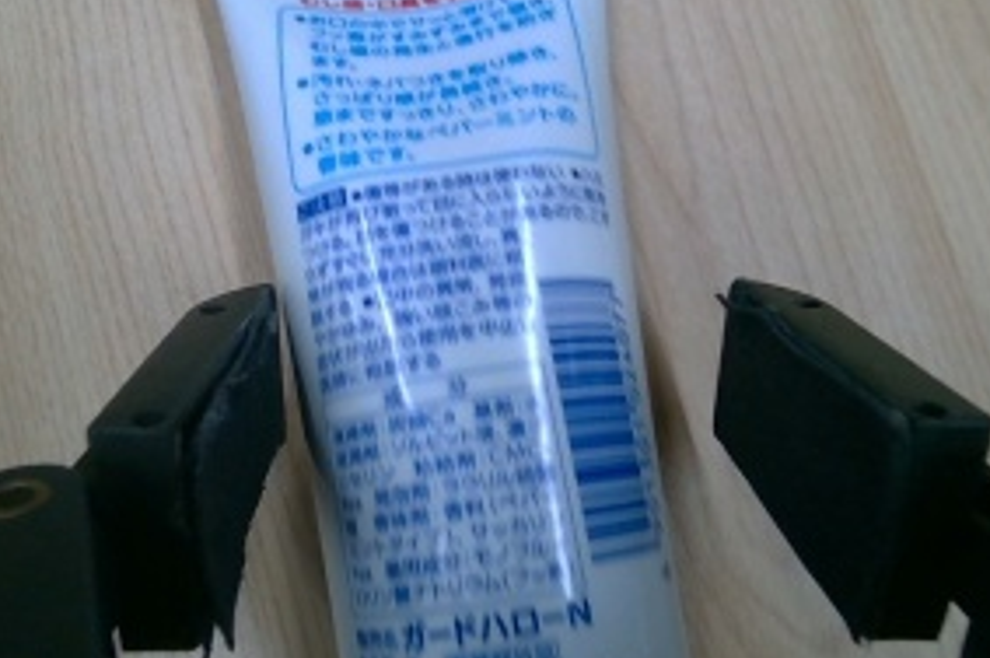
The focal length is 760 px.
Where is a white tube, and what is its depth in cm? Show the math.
Pixel: (453, 211)
Edges: (291, 330), (635, 288)
Size in the image = √((635 − 291)² + (330 − 288)²) = 347 px
Physical size ≈ 4.3 cm
Distance = focal length × physical size / size in the image = 760 × 4.3 / 347 = 9.4 cm
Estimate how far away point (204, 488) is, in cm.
6.6
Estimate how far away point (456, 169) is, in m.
0.09
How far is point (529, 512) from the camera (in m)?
0.08
